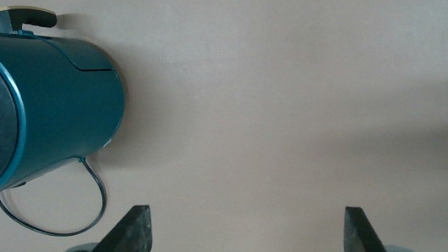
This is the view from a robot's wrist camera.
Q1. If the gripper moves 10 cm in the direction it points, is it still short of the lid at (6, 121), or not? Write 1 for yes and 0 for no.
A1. 1

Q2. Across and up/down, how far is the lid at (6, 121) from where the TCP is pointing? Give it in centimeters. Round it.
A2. Just 30 cm to the left and 2 cm up.

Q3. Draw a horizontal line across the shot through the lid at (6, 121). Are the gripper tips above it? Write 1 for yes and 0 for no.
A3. 0.

